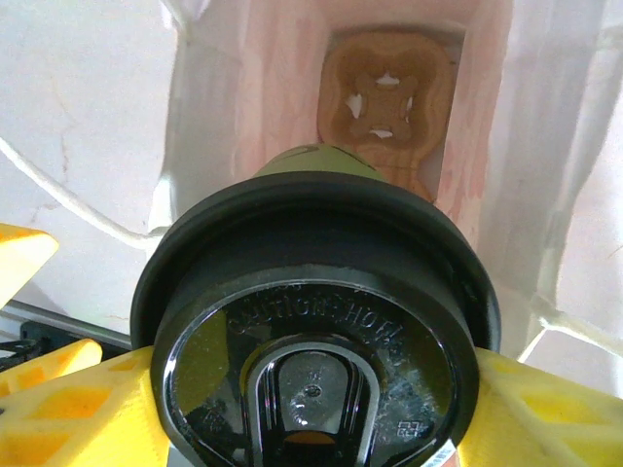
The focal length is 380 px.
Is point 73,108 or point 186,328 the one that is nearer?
point 186,328

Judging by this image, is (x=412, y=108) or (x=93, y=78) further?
(x=93, y=78)

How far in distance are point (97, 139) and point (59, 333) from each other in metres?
0.26

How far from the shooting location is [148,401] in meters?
0.08

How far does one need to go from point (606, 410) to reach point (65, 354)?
0.21 metres

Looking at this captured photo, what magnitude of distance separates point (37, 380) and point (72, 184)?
35.4 cm

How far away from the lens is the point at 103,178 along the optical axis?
1.471 feet

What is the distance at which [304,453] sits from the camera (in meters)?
0.08

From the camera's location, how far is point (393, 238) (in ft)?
0.26

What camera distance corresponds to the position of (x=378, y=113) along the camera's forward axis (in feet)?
1.09

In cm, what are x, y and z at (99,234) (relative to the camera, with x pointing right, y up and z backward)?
(-25.6, -0.2, -46.4)

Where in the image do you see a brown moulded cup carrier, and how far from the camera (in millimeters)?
(388, 98), 327 millimeters

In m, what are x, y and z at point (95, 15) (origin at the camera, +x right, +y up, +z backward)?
(-0.235, 0.240, -0.416)

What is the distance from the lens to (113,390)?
0.07 metres

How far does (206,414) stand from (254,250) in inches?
1.53

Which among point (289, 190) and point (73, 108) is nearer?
point (289, 190)

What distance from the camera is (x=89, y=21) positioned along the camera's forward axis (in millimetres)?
419

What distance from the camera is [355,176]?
8.0 centimetres
